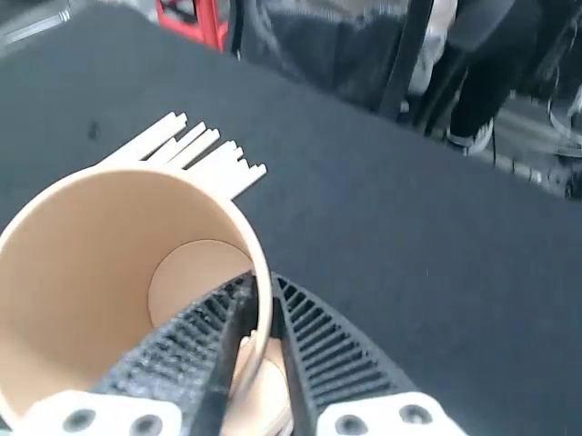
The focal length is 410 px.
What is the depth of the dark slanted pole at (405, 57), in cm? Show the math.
Real size ≈ 3.7 cm
Edges: (396, 55), (417, 61)
Size in the image = √((417 - 396)² + (61 - 55)²) = 22 px
Depth = focal length × real size / size in the image = 410 × 3.7 / 22 = 69.0 cm
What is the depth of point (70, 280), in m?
0.158
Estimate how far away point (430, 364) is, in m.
0.360
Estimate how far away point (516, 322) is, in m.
0.378
